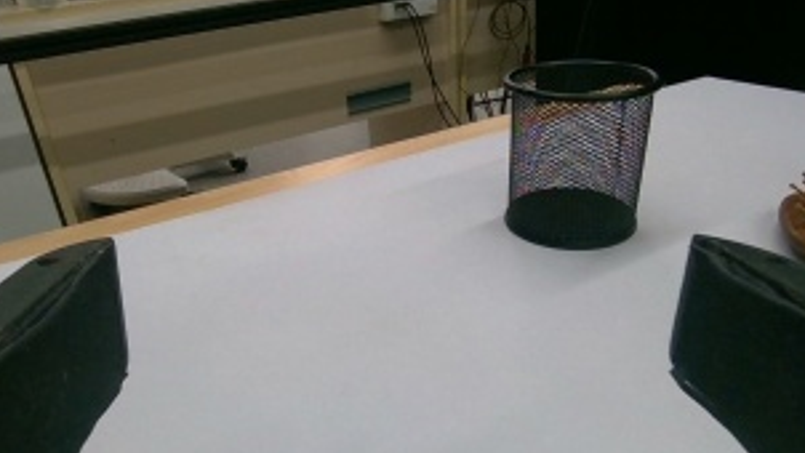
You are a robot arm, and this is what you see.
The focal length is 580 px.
Let's figure out how wide the cup at (579,150) is.
Approx. 3.0 in
how long is the thing, the cup at (579,150)
Approx. 5.0 in
